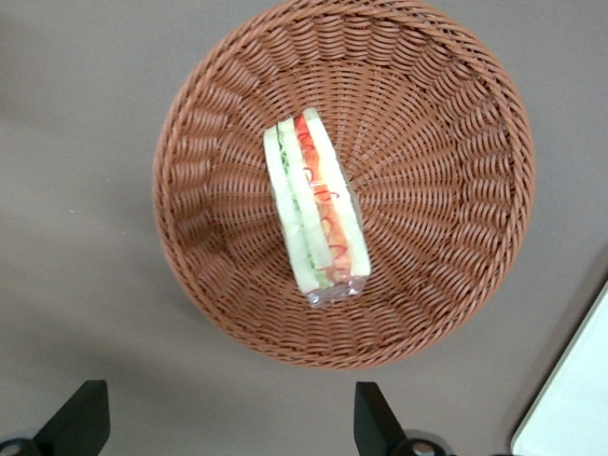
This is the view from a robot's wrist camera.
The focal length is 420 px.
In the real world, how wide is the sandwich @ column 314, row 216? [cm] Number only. 5.3
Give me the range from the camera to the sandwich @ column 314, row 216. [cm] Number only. 28.5
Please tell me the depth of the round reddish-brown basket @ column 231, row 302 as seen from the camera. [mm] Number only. 368
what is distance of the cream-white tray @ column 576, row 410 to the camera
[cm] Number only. 41.6
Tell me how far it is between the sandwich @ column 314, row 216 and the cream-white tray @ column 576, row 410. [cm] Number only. 35.6
